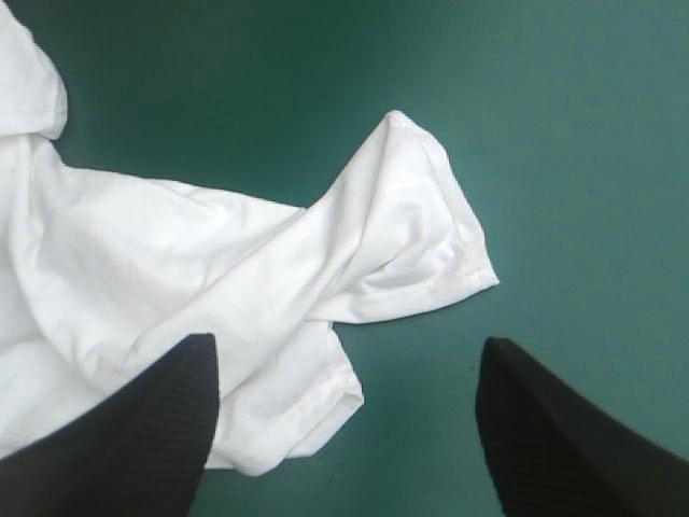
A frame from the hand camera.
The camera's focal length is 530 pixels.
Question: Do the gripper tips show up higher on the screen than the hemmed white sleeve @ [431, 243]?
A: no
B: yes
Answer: A

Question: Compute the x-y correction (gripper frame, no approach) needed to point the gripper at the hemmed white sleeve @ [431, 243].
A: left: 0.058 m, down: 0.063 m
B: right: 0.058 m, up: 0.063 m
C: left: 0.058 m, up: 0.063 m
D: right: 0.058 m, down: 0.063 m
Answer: D

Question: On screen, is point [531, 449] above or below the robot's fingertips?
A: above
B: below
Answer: B

